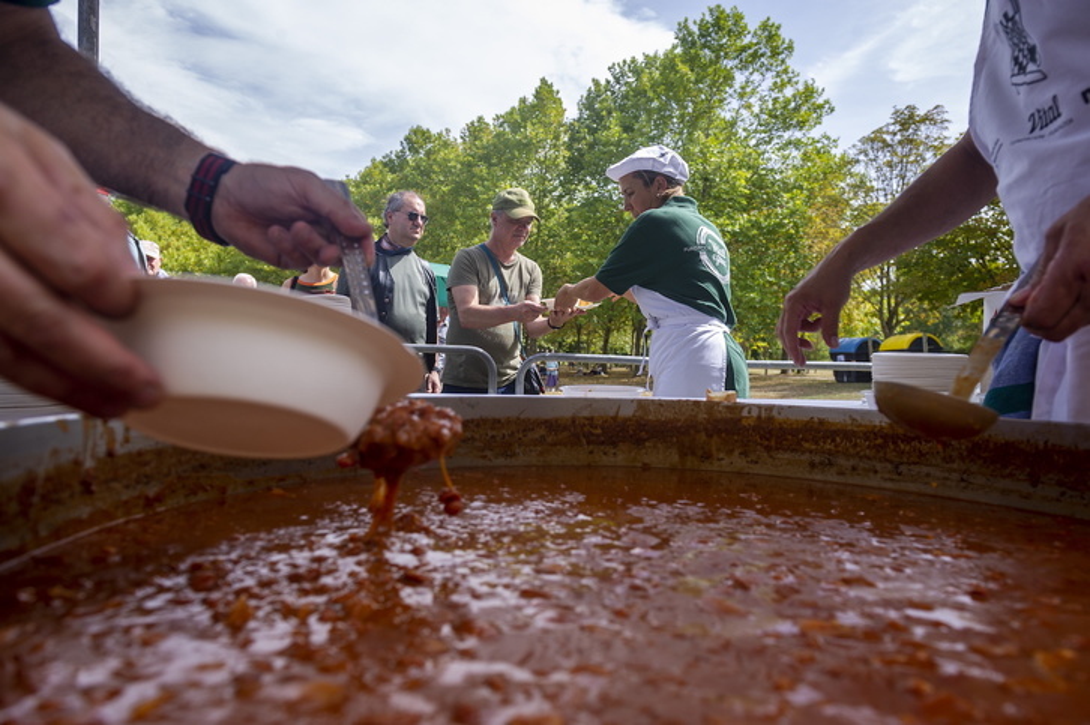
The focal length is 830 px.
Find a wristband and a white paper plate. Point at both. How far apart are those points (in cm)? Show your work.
Wristband: pixel (206, 194), depth ≈ 71.3 cm
White paper plate: pixel (260, 368), depth ≈ 48.6 cm
Difference in the image plane ≈ 19.4 cm
Depth difference = 71.3 − 48.6 = 22.7 cm
Distance = √(difference in the image plane² + depth difference²) = √(19.4² + 22.7²) = 29.9 cm
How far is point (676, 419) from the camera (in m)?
0.881
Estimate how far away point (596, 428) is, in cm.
88.5
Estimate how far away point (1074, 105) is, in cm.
73.3
